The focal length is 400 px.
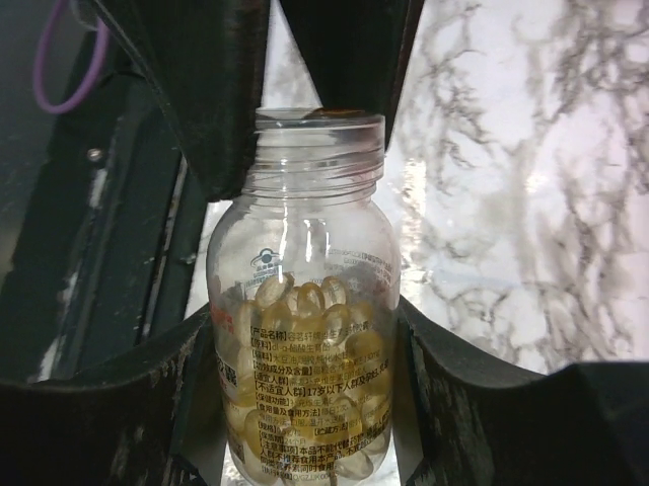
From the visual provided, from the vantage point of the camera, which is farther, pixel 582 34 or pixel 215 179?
pixel 582 34

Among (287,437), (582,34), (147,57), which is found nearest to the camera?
(147,57)

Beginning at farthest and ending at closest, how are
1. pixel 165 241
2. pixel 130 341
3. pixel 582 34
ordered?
pixel 582 34 > pixel 165 241 > pixel 130 341

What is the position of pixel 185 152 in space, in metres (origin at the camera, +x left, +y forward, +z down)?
(0.028, 0.079, -0.018)

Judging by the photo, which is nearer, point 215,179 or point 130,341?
point 215,179

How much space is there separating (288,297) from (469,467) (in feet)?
0.156

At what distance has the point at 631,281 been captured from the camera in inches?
11.67

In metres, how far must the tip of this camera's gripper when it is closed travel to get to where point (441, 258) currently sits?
0.188

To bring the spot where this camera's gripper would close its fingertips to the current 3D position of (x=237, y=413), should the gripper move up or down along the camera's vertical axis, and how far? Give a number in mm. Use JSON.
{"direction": "down", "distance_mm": 23}

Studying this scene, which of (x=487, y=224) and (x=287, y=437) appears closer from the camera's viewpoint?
(x=287, y=437)

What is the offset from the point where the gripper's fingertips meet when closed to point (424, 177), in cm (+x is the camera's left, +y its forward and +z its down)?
(-8.7, 18.1, -7.6)

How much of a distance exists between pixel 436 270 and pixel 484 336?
5.9 cm

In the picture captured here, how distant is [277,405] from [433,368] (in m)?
0.039

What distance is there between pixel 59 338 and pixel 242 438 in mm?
285

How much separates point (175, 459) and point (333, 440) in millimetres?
36

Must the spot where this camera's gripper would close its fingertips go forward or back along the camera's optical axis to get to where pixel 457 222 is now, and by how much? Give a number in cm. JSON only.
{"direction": "forward", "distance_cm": 16.9}

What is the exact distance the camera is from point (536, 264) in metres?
0.305

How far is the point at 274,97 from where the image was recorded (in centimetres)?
36.1

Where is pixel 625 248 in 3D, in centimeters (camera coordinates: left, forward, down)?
(-23.0, 30.4, 0.3)

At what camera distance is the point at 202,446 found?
98 mm

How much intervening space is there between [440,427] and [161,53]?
84mm

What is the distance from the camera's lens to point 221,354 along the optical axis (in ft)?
0.333

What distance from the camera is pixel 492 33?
14.34 inches

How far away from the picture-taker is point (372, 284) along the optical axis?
0.095 metres

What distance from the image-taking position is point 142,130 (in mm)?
361

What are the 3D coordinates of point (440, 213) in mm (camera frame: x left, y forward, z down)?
(-91, 321, -26)

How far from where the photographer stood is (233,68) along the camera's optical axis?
0.069 metres
